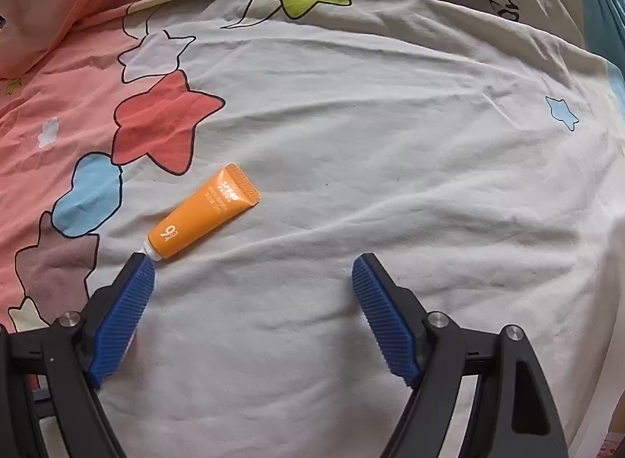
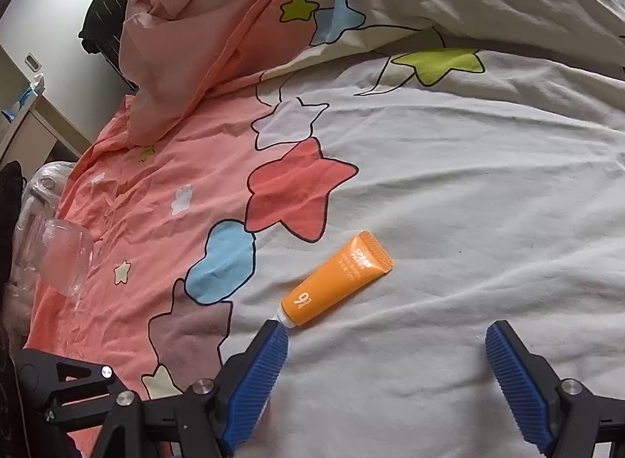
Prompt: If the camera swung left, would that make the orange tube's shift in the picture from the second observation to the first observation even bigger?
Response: no

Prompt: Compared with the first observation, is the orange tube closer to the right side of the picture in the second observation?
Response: yes

